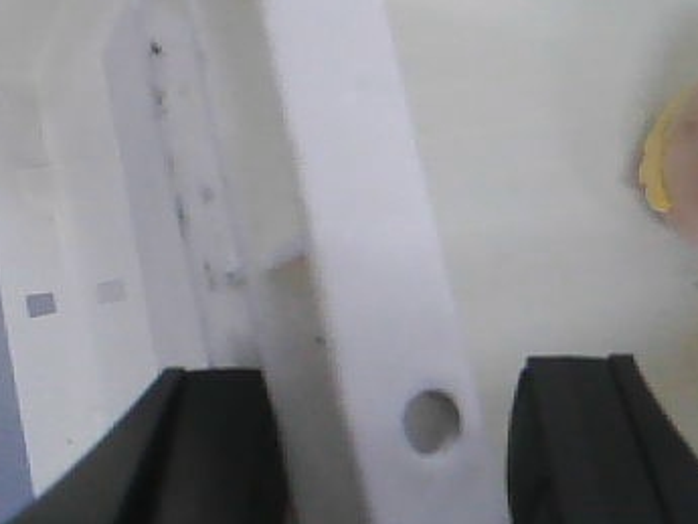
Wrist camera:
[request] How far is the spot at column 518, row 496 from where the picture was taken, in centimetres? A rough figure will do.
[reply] 10 cm
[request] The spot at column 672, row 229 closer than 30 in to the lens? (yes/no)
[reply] yes
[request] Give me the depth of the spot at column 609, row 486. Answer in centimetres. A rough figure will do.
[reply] 9 cm
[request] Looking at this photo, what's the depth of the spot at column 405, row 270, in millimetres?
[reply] 97 mm
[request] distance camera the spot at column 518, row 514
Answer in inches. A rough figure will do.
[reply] 4 in
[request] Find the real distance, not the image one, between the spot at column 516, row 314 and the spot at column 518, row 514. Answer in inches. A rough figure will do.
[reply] 10 in
